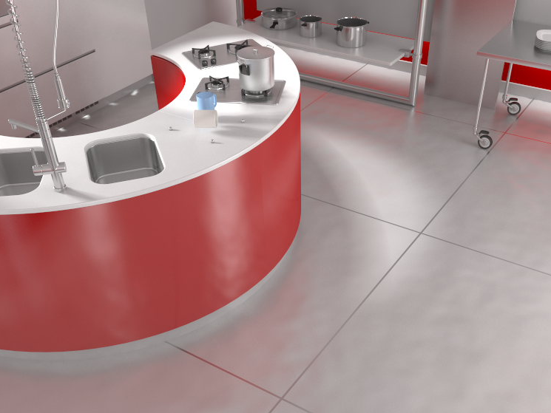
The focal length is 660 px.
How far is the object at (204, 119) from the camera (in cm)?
301.2
